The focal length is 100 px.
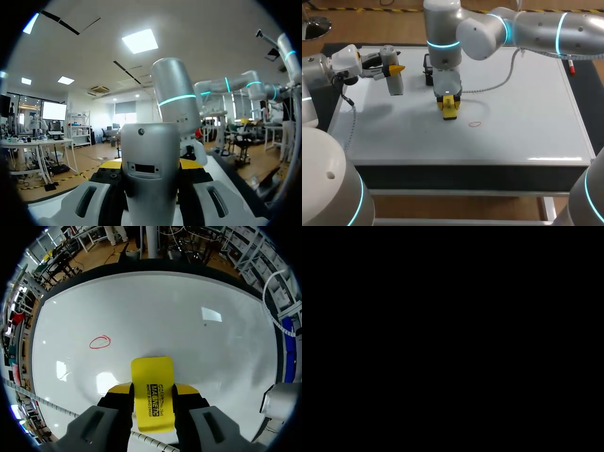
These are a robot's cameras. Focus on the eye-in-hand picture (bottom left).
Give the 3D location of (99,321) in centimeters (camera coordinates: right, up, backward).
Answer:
(-9.5, 3.4, -15.5)

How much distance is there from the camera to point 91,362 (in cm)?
14.2

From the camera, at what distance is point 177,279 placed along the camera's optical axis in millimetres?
166

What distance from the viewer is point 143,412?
9.1 cm

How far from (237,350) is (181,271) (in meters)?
0.20

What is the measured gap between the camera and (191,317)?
149 mm

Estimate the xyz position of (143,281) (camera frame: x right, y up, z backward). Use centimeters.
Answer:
(-2.0, 11.6, -16.7)

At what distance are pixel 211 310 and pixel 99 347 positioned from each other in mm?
206

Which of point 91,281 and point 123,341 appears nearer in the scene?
point 123,341

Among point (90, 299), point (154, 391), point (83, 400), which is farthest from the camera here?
point (90, 299)

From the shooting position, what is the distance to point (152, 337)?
14.5 cm

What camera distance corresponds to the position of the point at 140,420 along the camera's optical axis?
0.09m

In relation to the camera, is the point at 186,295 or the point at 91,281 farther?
the point at 91,281

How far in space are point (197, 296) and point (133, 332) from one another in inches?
5.15

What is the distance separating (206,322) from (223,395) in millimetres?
133

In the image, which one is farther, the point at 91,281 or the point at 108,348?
the point at 91,281

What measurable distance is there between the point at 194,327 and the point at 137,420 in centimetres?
15.3

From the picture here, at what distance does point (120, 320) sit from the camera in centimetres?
15.3

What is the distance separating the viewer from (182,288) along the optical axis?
16.1 cm

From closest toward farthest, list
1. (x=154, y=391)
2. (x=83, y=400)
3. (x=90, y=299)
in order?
(x=154, y=391)
(x=83, y=400)
(x=90, y=299)

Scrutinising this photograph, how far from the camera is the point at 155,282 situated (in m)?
0.17

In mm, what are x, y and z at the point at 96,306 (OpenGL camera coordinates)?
(-110, 67, -161)

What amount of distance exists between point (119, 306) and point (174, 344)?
11.1cm
